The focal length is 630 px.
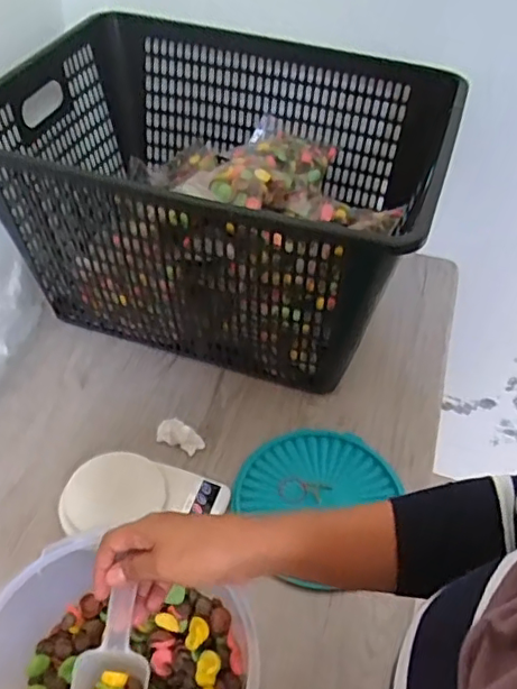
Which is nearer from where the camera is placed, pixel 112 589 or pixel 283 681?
pixel 112 589

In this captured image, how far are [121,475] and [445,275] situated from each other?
63.7cm

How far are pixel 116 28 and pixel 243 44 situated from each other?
0.611ft

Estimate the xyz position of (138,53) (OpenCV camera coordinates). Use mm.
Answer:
(-177, -428, 964)

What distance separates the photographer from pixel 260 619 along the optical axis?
2.086 ft

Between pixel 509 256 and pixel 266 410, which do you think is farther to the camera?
pixel 509 256

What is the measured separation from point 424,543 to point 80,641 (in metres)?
0.308

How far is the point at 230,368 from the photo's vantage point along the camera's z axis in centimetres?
88.9

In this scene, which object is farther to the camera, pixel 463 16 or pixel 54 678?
pixel 463 16

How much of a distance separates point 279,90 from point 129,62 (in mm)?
228

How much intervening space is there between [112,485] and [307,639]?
27.0 cm

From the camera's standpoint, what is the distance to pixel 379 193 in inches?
38.67

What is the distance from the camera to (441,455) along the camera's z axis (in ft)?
4.746

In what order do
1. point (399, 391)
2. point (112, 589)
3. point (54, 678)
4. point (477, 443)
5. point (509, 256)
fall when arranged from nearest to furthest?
point (112, 589), point (54, 678), point (399, 391), point (509, 256), point (477, 443)

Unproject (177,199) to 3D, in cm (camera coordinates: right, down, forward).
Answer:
(-8.0, -14.2, 63.4)

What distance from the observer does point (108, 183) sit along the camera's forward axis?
0.662 m

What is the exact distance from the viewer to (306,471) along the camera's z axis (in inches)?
30.40

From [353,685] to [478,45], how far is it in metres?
0.772

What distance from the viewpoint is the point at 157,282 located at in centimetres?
77.0

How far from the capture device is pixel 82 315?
90.6 cm

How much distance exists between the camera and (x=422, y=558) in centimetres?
46.5

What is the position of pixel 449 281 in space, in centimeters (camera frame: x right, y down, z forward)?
(31.5, -10.3, 105.7)

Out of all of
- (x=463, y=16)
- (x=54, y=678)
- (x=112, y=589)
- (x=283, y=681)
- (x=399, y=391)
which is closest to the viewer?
(x=112, y=589)
